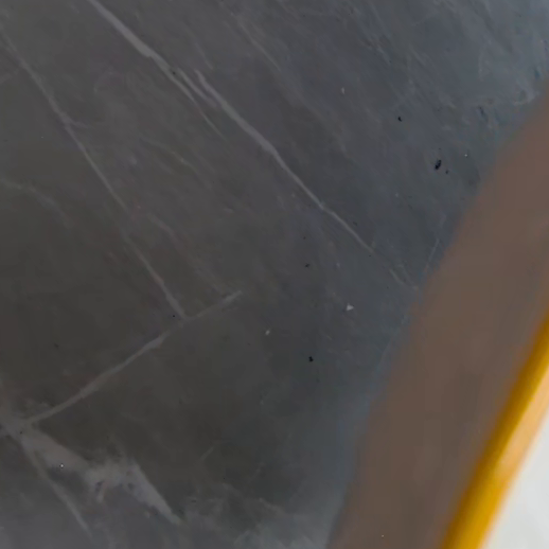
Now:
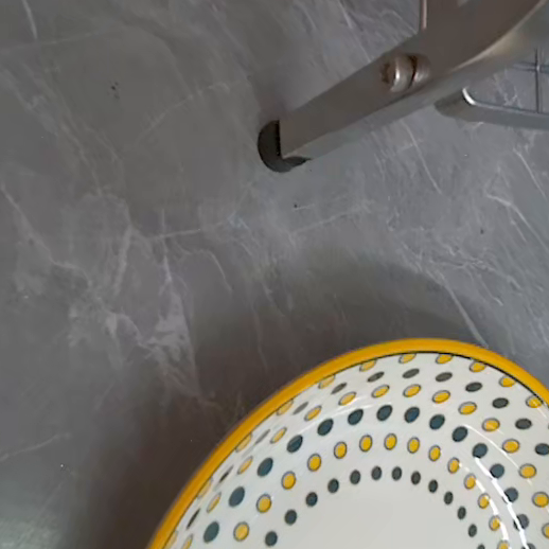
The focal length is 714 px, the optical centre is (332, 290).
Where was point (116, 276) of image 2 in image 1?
out of view
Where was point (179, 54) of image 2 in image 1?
out of view
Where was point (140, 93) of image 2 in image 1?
out of view
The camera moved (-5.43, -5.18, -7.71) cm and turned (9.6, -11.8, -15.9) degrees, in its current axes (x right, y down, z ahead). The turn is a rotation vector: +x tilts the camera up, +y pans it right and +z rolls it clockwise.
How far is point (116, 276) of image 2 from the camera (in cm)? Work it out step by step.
Same point in image 1: out of view, so can't triangulate
Estimated depth ≈ 21.2 cm
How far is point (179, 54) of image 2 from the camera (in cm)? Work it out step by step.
Same point in image 1: out of view, so can't triangulate
Estimated depth ≈ 22.3 cm
